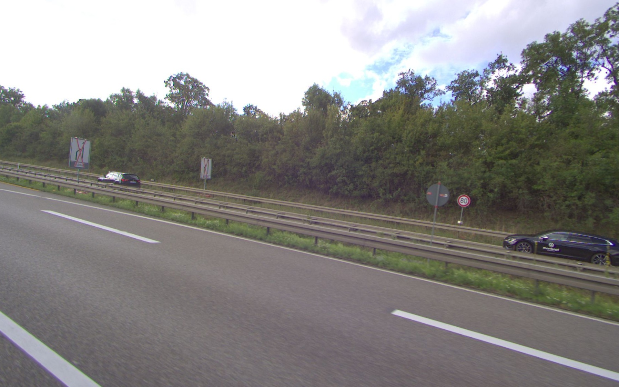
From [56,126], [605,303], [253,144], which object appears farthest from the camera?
[56,126]

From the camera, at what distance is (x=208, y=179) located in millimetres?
36899

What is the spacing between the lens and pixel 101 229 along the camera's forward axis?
9.08m

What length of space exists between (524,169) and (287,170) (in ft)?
64.8

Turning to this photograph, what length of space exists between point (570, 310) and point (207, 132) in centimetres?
4090

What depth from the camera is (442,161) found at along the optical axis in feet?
87.6

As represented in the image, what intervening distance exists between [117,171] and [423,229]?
4166cm

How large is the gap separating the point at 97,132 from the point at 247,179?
38.4 m

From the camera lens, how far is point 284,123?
126ft

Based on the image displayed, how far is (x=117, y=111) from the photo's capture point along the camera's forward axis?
57371mm

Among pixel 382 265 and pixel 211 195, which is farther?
pixel 211 195

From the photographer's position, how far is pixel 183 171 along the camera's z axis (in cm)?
3990

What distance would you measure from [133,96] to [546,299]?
6775 centimetres

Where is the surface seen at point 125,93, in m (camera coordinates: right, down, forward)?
(-31.19, -16.21, 58.36)

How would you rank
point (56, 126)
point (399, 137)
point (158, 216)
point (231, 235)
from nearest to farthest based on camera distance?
1. point (231, 235)
2. point (158, 216)
3. point (399, 137)
4. point (56, 126)

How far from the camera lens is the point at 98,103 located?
213 ft

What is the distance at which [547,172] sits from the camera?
2218 centimetres

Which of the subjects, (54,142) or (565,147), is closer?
(565,147)

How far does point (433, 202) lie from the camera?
1179 cm

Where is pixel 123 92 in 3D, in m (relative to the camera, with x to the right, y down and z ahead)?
(-32.49, -16.93, 59.92)

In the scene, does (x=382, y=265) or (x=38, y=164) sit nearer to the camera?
(x=382, y=265)

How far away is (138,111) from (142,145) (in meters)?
10.2

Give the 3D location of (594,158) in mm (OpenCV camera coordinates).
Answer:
(17490, -2072, 20755)
